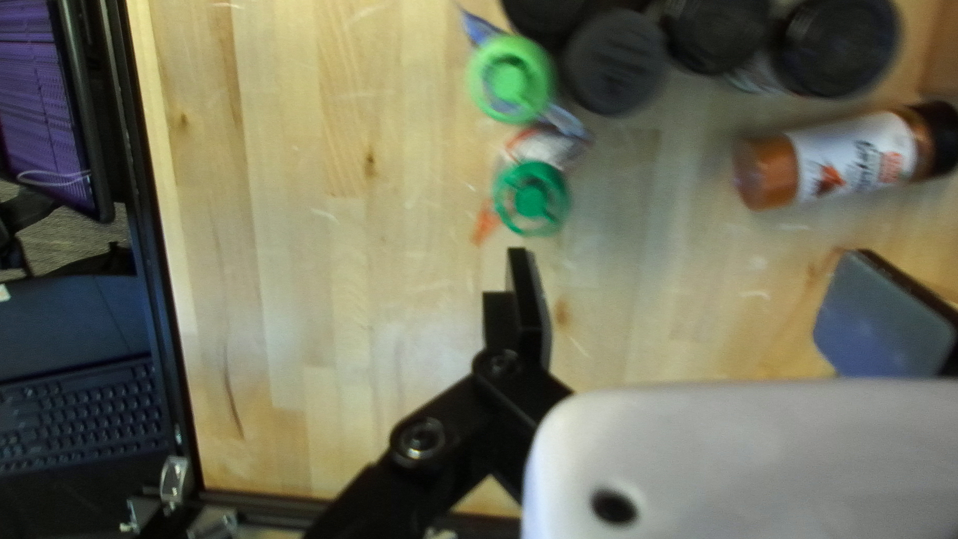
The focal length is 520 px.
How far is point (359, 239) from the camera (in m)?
0.385
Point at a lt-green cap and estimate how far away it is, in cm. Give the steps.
Pixel: (510, 66)
Endpoints: (469, 65), (553, 93)
Apparent size = √((553 - 469)² + (93 - 65)²) = 89 px
Actual size ≈ 3.4 cm
Depth = focal length · actual size / apparent size = 520 · 3.4 / 89 = 19.9 cm
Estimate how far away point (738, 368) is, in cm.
38.9
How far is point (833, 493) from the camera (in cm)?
6.7
